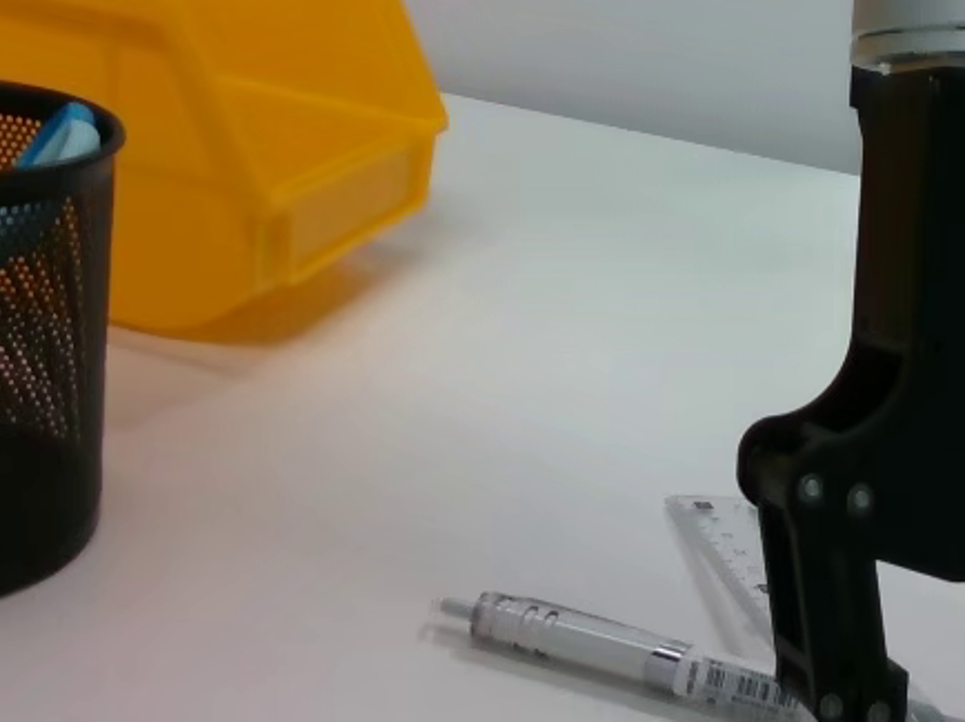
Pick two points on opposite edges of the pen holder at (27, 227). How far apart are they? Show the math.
Physical size ~ 12.2 cm
Opposite edges: (37, 89), (37, 580)
Size in pixels = 580 - 89 = 491 px
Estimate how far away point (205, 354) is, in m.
0.46
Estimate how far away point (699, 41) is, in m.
0.84
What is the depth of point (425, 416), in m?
0.43
